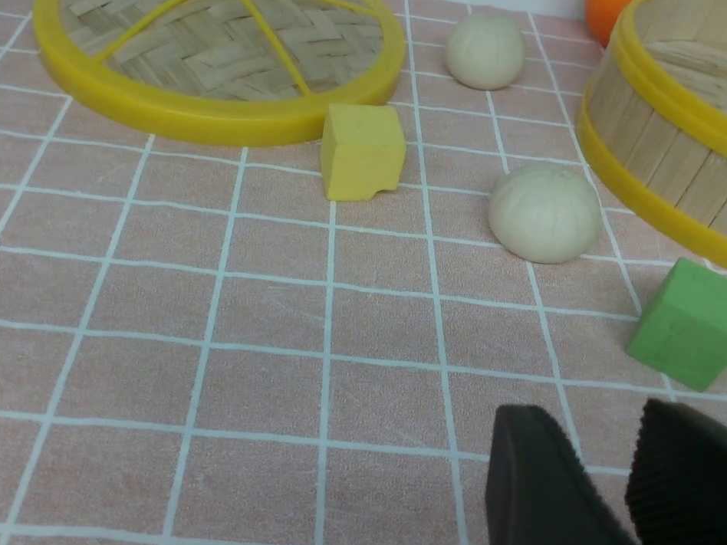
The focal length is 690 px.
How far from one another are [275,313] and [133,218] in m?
0.09

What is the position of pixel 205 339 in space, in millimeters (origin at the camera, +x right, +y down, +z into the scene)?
(-64, 27, 276)

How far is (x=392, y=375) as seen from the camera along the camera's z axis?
28.1 cm

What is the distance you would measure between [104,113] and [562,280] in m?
0.25

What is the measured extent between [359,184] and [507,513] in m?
0.26

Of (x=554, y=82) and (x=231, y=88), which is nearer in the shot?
(x=231, y=88)

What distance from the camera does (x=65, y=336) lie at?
264mm

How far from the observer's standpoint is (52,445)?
23.1 centimetres

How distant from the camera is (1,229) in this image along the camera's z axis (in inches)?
11.70

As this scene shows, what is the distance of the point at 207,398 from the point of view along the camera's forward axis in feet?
0.84

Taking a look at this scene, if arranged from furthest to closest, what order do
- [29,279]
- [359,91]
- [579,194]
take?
[359,91]
[579,194]
[29,279]

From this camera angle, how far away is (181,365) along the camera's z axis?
0.869 ft

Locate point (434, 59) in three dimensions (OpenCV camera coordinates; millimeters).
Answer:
(47, -143, 472)

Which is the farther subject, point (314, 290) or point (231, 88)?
point (231, 88)

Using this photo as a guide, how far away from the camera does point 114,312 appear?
10.90 inches

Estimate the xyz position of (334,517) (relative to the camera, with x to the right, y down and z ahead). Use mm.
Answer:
(-10, 83, 233)

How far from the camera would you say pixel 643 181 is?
379mm

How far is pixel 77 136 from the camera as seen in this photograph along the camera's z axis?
13.90 inches

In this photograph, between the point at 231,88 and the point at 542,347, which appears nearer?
the point at 542,347

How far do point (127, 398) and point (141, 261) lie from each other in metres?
0.07

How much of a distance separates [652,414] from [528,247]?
22.5 centimetres

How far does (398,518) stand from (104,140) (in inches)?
9.50

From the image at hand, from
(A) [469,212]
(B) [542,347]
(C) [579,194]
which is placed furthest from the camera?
(A) [469,212]
